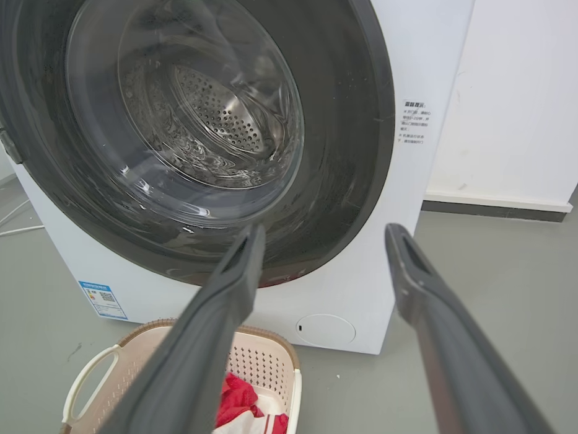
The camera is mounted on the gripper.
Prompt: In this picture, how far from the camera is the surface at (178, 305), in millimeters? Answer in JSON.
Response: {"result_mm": 620}

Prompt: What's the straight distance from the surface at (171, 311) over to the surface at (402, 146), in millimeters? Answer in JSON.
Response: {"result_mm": 545}

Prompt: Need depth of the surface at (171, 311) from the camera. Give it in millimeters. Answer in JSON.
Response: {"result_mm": 639}

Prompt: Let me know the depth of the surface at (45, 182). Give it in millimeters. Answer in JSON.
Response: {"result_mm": 451}

